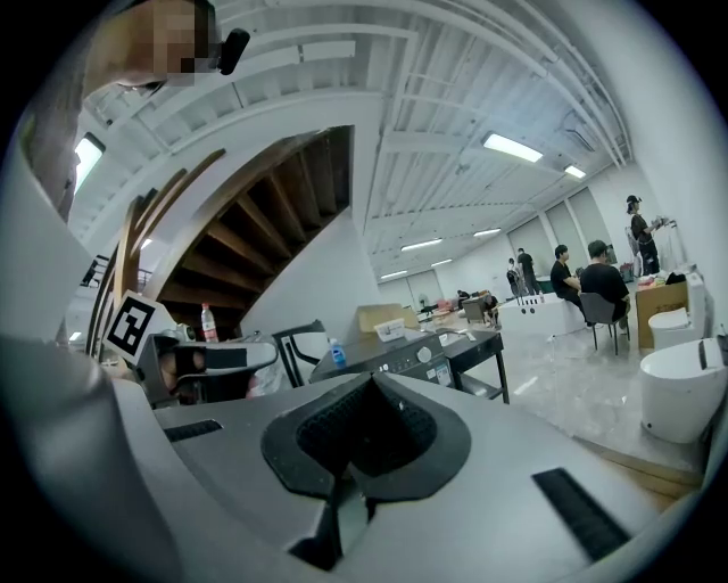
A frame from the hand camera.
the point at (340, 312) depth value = 213 cm
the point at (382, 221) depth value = 308 cm
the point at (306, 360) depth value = 143 cm
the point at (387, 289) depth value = 640 cm
